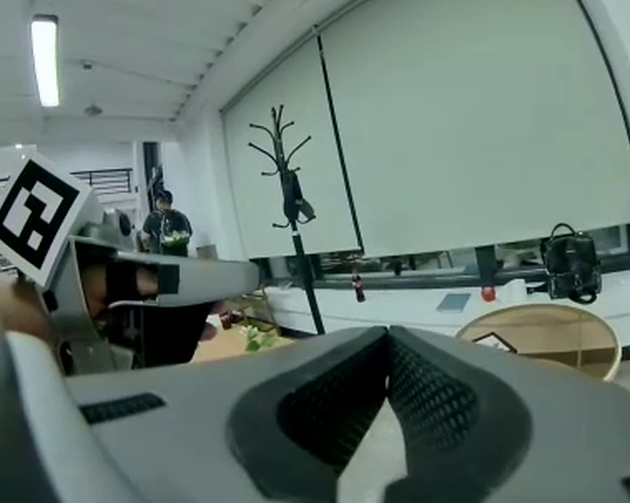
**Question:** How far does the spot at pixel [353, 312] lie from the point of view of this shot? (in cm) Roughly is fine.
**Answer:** Approx. 177 cm

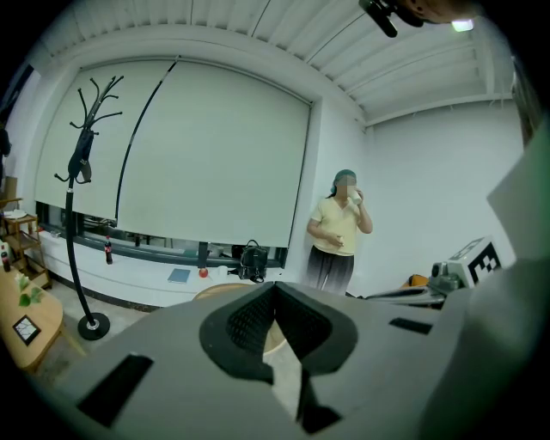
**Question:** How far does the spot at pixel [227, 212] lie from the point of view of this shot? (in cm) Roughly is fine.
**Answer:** Approx. 113 cm

